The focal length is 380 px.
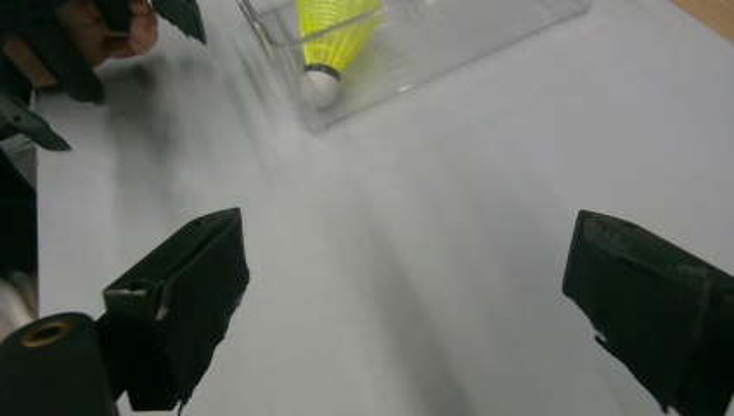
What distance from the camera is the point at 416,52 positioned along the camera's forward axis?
29.7 centimetres

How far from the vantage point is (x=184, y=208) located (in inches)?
9.86

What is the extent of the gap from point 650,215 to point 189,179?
0.294 m

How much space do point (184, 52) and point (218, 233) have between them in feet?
1.004

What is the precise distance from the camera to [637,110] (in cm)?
25.5

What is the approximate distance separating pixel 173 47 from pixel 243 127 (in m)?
0.121

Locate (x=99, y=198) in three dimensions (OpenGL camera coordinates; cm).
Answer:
(-18.6, 0.6, -26.1)

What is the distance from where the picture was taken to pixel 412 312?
8.16 inches

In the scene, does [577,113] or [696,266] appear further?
[577,113]

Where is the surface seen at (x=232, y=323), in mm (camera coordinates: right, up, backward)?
(-76, -66, -213)

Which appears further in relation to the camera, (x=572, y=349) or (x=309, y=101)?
(x=309, y=101)

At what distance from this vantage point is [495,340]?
0.197 m

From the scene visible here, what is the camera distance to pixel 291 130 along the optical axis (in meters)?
0.273

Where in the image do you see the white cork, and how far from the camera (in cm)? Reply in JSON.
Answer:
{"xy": [319, 85], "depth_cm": 25.5}

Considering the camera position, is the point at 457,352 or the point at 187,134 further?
the point at 187,134

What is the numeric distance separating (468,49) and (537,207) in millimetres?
141

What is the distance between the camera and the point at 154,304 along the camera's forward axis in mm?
60

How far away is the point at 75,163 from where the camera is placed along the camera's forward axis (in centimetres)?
27.7
